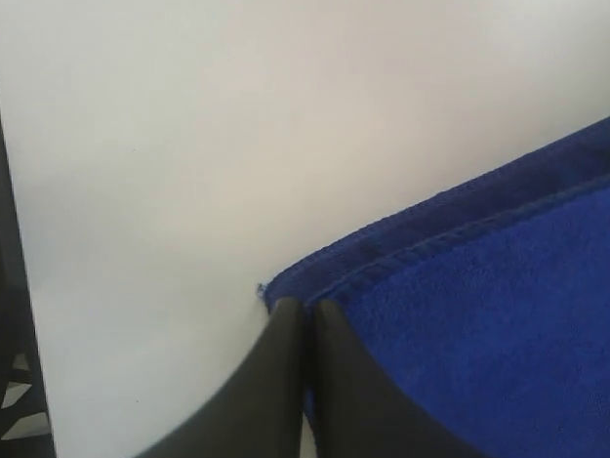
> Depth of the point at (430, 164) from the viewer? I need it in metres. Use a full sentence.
The distance from the camera to the point at (430, 164) is 0.265 m.
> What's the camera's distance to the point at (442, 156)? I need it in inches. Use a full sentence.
The point at (442, 156) has a depth from the camera of 10.4 in.
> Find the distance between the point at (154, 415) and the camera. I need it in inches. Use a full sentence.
The distance from the camera to the point at (154, 415) is 10.4 in.
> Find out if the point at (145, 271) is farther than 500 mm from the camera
No
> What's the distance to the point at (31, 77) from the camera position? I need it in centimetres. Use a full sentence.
The point at (31, 77) sits 35.1 cm from the camera.
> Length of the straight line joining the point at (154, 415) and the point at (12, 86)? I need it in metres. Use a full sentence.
Between the point at (154, 415) and the point at (12, 86), the distance is 0.261 m.
